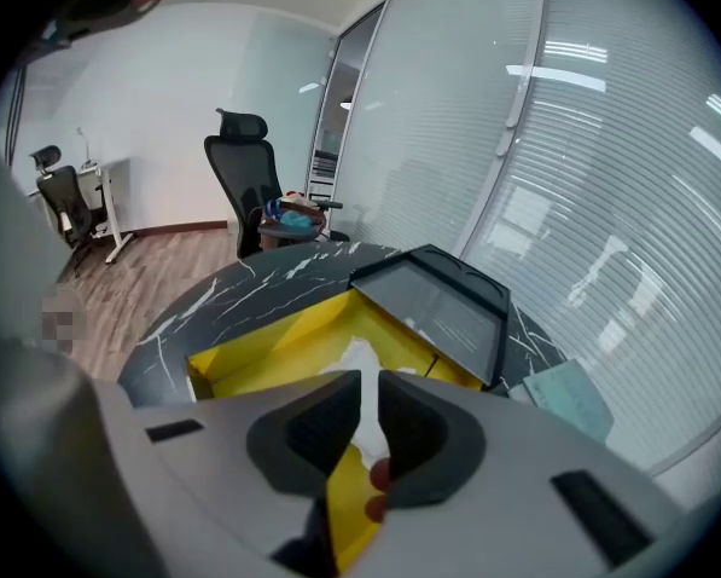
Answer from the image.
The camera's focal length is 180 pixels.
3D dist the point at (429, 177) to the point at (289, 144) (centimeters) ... 180.4
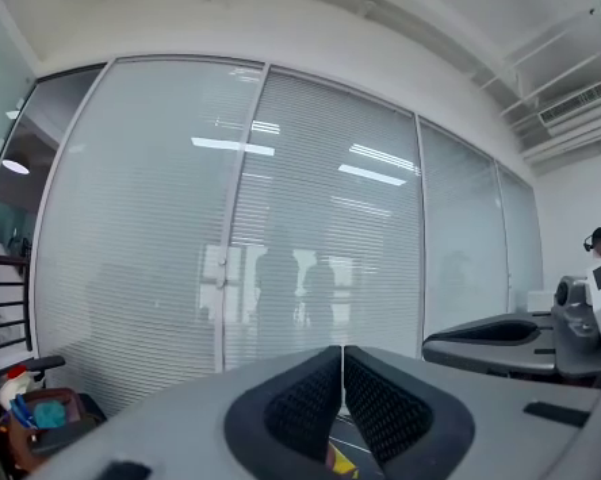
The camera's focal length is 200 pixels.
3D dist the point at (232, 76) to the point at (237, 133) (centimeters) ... 43.8
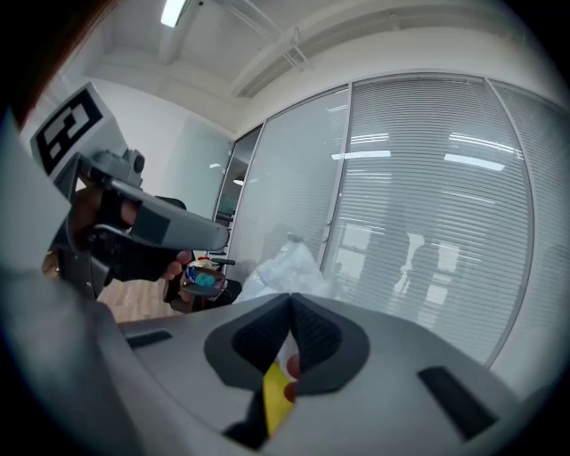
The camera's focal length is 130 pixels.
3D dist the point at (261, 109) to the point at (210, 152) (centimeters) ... 106.7
